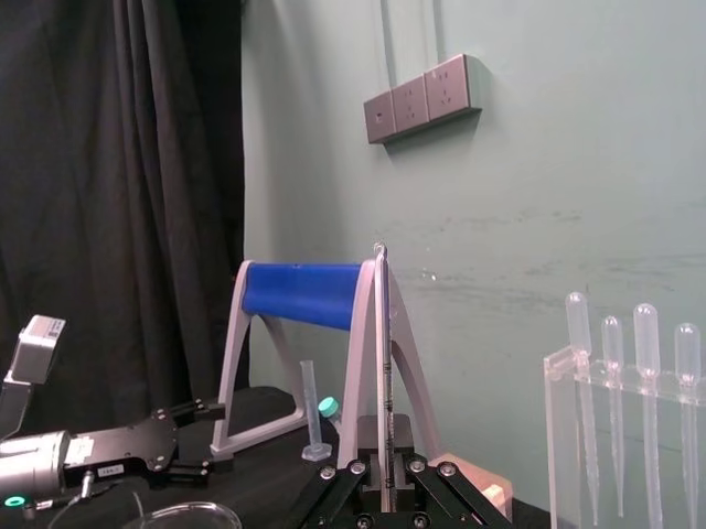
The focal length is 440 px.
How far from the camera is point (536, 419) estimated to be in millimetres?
724

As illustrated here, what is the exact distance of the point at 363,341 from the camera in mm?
412

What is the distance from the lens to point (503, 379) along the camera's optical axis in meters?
0.77

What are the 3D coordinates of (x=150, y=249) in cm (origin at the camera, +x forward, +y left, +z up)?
(105.7, 50.5, 5.4)

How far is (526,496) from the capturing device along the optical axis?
758mm

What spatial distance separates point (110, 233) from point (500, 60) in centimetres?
100.4

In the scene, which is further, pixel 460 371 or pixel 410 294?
pixel 410 294

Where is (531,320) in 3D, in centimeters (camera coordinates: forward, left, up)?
(71.1, -28.5, -8.0)

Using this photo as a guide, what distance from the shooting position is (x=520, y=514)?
1.448 feet

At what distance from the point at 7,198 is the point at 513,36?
1.17m

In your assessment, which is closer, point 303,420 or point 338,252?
point 303,420

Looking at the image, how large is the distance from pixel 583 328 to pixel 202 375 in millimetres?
869

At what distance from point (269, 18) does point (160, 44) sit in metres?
0.39

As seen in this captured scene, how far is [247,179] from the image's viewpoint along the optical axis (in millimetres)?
1457

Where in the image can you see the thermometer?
(383, 365)

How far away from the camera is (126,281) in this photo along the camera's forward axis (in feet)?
3.72

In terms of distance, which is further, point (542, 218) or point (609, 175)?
point (542, 218)

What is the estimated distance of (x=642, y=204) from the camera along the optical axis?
1.847 feet
